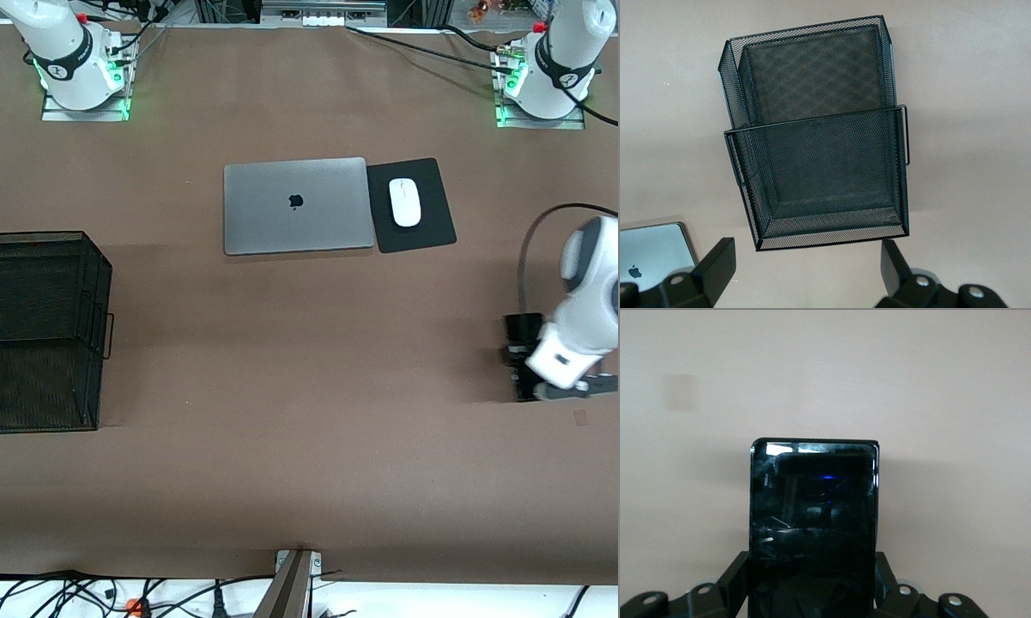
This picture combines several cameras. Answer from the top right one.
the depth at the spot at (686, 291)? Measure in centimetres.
It's 9.9 centimetres away.

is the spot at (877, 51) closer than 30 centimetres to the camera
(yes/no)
no

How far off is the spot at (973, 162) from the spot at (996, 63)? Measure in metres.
I get 0.191 metres.

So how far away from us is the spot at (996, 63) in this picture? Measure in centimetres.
Around 44.9 centimetres.

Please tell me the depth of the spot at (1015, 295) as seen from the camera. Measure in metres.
Maybe 0.591 metres.

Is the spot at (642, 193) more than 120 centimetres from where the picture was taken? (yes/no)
no

